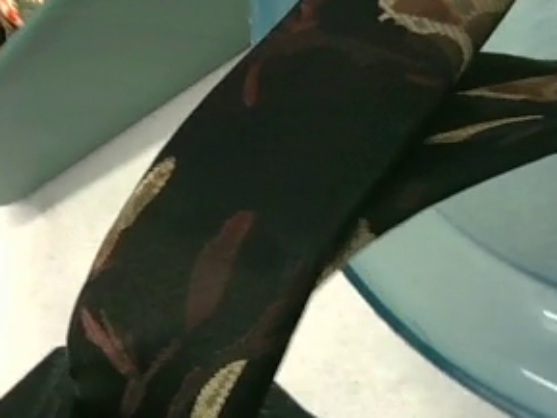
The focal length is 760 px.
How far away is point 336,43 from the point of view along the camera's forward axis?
108 mm

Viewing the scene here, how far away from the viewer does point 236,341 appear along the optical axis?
0.321 feet

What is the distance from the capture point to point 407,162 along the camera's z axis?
0.108 m

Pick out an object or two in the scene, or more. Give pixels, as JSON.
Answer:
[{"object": "tie", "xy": [313, 164]}]

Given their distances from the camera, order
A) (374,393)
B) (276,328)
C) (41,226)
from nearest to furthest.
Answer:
(276,328) → (374,393) → (41,226)

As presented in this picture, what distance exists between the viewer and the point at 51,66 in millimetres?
237

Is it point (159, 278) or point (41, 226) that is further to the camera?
point (41, 226)

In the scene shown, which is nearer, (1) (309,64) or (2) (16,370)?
(1) (309,64)

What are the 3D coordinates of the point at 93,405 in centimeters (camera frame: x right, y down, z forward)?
(-2.6, 2.8, 10.5)

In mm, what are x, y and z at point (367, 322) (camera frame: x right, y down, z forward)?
(24, 32, 218)

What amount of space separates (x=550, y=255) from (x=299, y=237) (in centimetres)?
9.8

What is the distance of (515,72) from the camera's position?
0.402 ft

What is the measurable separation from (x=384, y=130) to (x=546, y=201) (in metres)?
0.090

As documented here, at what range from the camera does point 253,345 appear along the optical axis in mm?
97

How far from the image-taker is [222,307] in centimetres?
10.0

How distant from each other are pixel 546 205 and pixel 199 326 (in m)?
0.108

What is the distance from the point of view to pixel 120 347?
102 mm

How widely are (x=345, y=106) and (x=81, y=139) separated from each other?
0.234 meters
